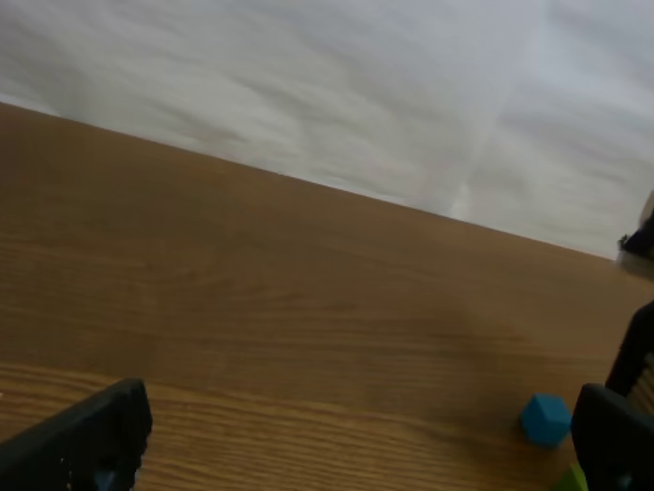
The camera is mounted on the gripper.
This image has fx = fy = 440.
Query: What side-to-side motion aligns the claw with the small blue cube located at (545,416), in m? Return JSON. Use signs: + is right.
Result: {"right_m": 0.134}
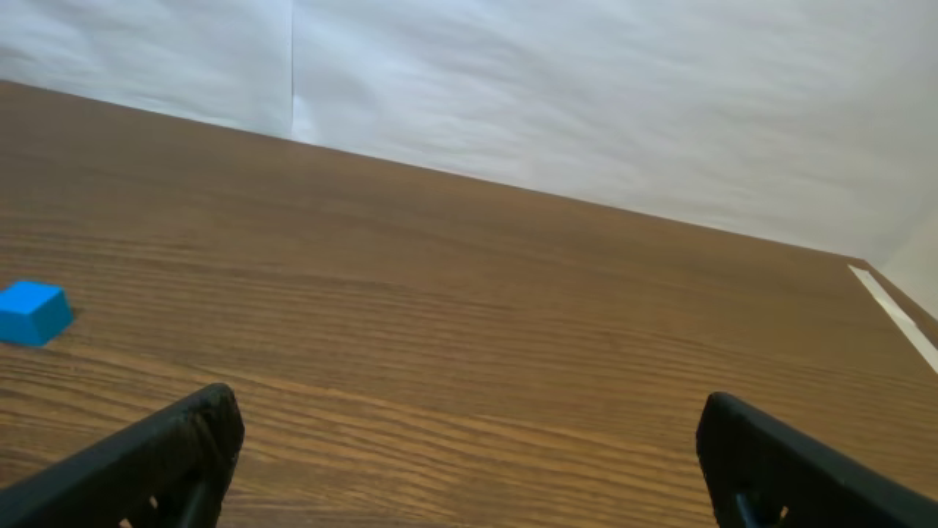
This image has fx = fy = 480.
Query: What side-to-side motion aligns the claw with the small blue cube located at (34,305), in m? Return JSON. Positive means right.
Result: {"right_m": -0.259}
